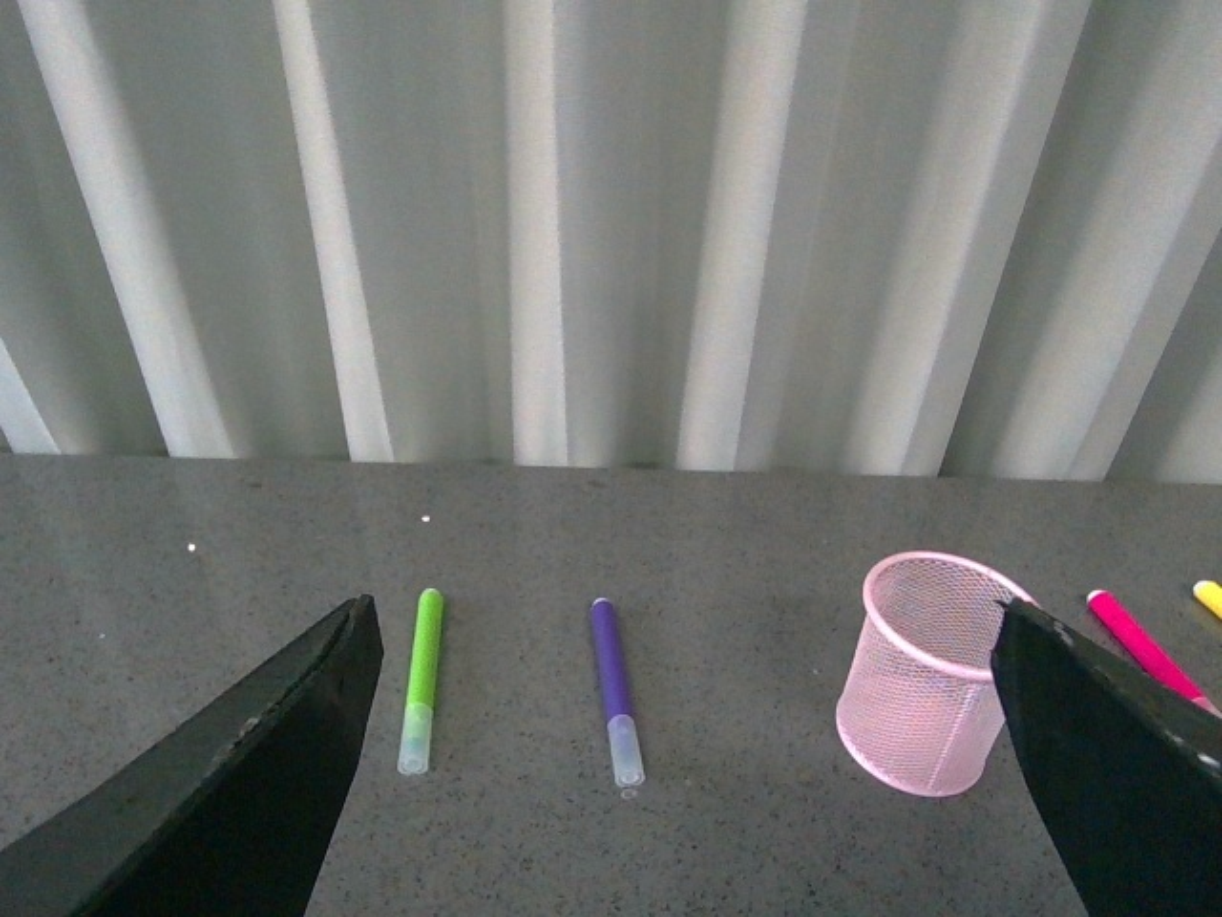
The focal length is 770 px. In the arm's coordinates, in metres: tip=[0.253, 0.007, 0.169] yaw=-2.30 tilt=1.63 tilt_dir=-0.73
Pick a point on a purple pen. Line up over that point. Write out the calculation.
Purple pen: at (613, 677)
Going straight down, the gripper lands: below the image
Error right in the image ≈ 0.002 m
Error up in the image ≈ 0.265 m
Image right, in the arm's axes = (cos(yaw), sin(yaw)) = (cos(-2.30), sin(-2.30)) = (-0.666, -0.746)
Image up, in the arm's axes = (-sin(yaw), cos(yaw)) = (0.746, -0.666)
Move = error right · image right + error up · image up = 0.002 · (-0.666, -0.746) + 0.265 · (0.746, -0.666) = (0.196, -0.178) m
New position = tip + move = (0.253, 0.007) + (0.196, -0.178) = (0.449, -0.171) m
Length of the move = √(0.196² + (-0.178)²) = 0.265 m
Lined up already (within 0.02 m)? 0.265 ≥ 0.02, so no
